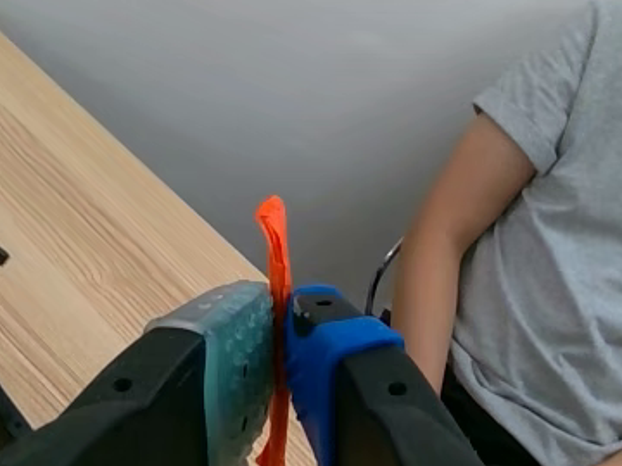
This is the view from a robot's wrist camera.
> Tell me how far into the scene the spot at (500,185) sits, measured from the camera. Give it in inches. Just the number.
30.9
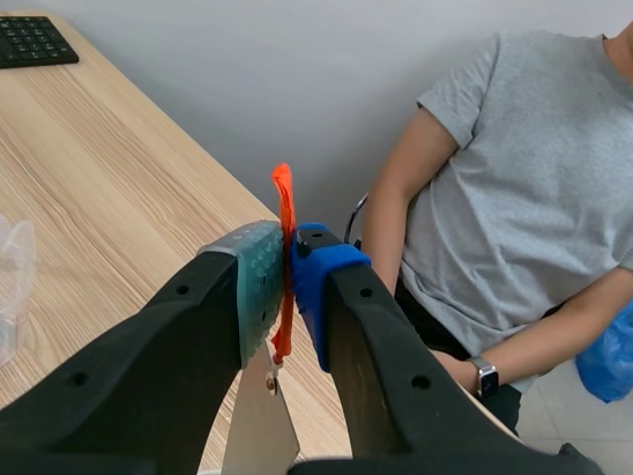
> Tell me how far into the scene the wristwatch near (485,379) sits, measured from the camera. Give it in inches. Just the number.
27.6
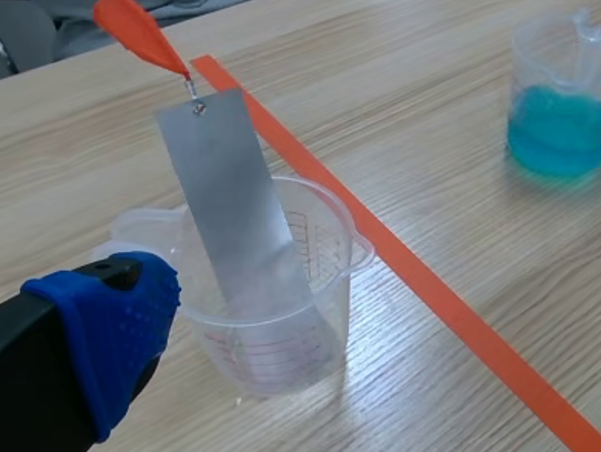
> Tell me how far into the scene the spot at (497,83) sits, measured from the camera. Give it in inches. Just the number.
19.7
